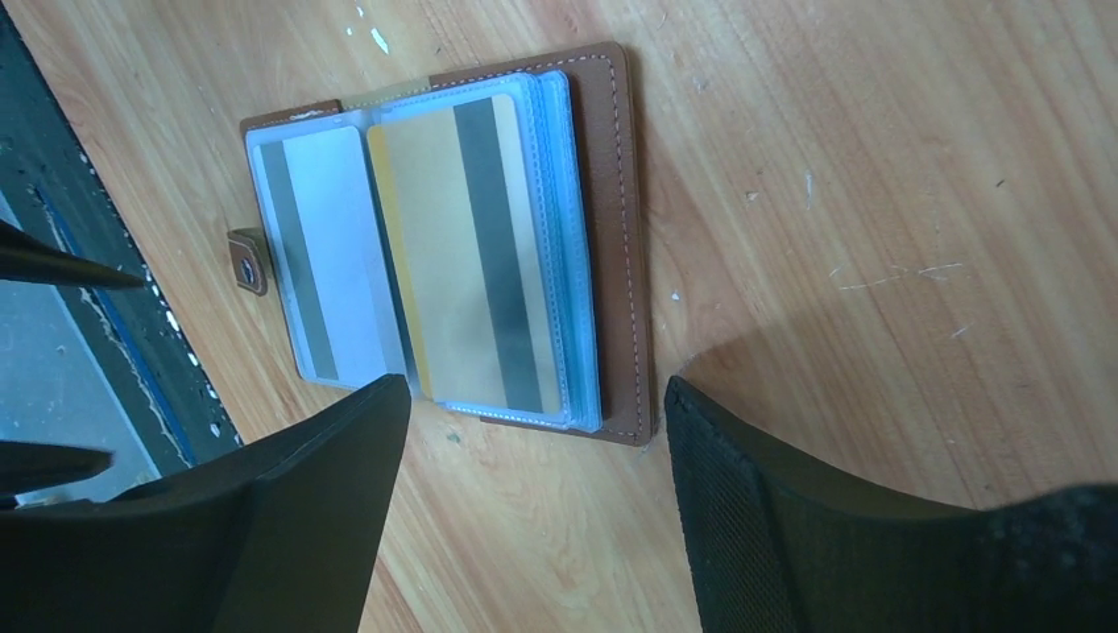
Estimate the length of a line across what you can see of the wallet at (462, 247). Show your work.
Real span ≈ 10.1 cm
Opposite edges: (430, 77), (495, 420)
Span in the image = √((495 − 430)² + (420 − 77)²) = 349 px
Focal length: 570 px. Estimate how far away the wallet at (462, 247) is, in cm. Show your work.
Depth = focal length × real span / span in the image = 570 × 10.1 / 349 = 16.5 cm
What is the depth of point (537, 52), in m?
0.143
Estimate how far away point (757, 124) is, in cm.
12.1
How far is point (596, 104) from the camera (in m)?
0.137
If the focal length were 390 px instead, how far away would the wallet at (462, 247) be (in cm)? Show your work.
Depth = focal length × real span / span in the image = 390 × 10.1 / 349 = 11.3 cm
